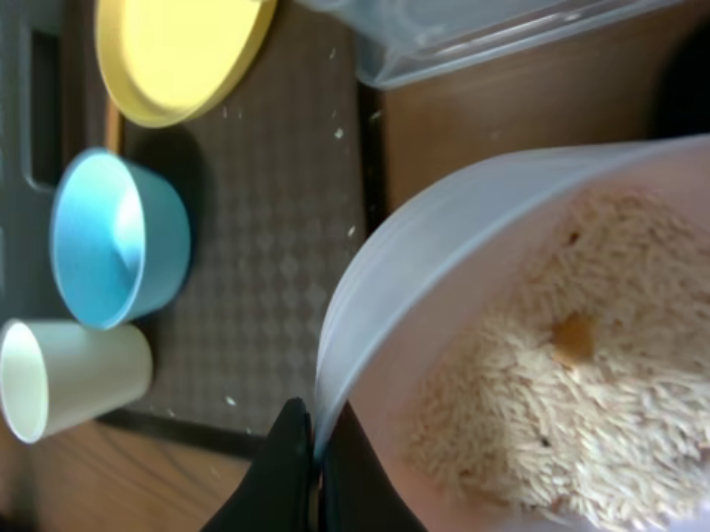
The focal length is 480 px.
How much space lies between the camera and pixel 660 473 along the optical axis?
132mm

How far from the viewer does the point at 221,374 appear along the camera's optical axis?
309 millimetres

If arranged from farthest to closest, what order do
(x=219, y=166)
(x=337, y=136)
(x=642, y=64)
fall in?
(x=219, y=166) > (x=337, y=136) > (x=642, y=64)

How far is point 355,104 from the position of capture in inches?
9.85

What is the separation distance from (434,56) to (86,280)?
0.941ft

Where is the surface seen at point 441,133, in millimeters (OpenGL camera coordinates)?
(39, 61, -226)

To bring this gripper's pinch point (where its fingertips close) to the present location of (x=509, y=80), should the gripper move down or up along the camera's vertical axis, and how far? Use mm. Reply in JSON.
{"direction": "up", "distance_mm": 113}

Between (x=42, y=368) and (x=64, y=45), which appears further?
(x=64, y=45)

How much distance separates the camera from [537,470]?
0.134 m

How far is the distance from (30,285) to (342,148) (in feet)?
1.049

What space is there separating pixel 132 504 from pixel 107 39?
14.57 inches

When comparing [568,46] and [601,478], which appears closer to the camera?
[601,478]

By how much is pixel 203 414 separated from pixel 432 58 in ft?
0.851

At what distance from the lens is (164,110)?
333 millimetres

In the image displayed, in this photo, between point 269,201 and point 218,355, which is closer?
point 269,201

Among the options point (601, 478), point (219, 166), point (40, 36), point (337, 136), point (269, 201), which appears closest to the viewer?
point (601, 478)

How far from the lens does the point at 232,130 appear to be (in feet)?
0.984

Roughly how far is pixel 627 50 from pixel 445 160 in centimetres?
7.8

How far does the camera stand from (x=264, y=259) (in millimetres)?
287

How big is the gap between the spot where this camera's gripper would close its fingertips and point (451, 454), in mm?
56

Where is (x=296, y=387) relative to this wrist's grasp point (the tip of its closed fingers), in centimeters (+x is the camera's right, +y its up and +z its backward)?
(-2.5, -3.6, -18.0)

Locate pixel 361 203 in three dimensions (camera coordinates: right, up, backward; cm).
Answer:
(0.3, 3.2, -25.0)

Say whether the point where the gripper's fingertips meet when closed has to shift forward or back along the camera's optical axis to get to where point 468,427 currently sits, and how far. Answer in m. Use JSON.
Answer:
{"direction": "forward", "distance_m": 0.040}

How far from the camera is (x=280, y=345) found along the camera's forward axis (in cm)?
28.1

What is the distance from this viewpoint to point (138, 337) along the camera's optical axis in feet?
1.137

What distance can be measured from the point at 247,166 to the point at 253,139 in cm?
1.7

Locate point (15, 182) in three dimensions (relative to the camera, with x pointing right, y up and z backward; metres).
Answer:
(-0.293, 0.072, -0.387)
